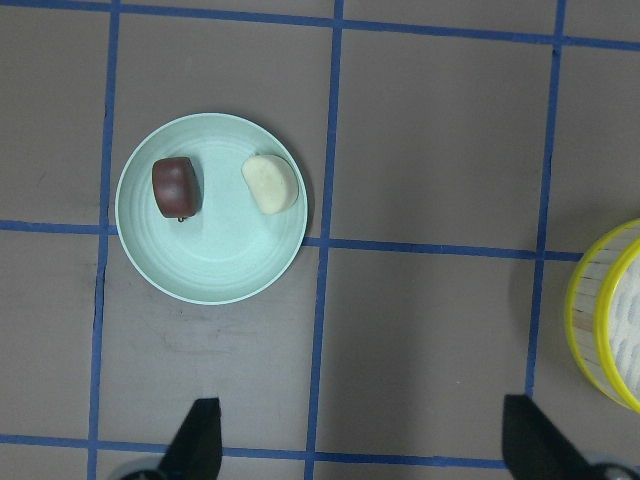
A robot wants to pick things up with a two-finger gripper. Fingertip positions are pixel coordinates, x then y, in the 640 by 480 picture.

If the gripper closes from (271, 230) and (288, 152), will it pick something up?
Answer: No

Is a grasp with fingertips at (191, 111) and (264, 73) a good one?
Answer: No

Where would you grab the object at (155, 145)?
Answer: [[241, 198], [315, 182]]

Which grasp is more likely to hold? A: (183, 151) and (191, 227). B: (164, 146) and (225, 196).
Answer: A

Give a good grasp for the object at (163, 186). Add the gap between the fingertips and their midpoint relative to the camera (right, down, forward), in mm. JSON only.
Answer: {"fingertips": [[170, 155], [186, 225]], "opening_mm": 76, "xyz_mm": [-156, -52, 495]}

